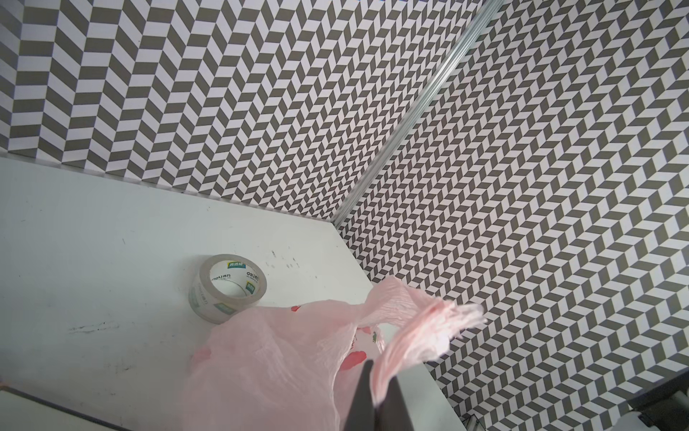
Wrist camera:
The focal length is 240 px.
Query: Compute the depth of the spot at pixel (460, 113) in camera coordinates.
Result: 27.9 in.
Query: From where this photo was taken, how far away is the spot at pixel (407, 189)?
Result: 31.4 in.
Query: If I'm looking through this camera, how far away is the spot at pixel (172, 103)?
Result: 17.2 in.
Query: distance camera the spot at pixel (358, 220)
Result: 35.6 in.
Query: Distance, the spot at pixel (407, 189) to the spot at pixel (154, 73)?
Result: 25.1 in.
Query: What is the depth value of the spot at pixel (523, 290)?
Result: 24.4 in.
